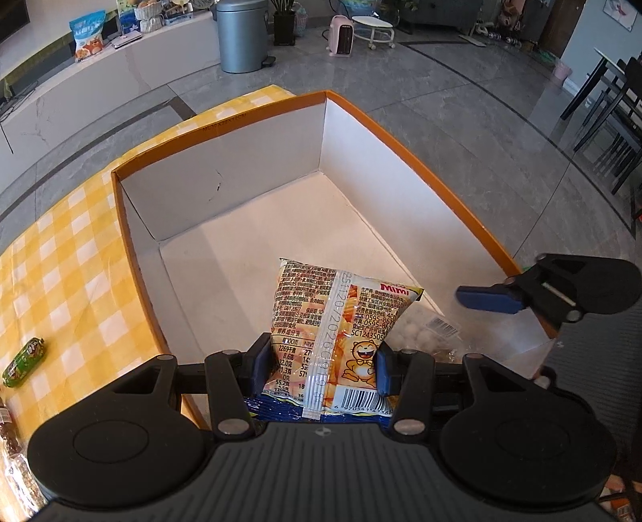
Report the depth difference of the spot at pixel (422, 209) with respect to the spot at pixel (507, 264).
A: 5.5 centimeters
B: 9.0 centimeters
A
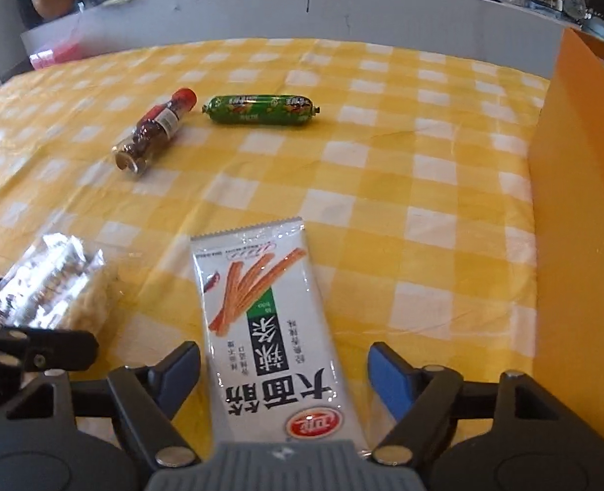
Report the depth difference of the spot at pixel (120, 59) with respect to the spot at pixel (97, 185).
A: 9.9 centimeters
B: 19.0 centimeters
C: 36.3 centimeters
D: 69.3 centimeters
B
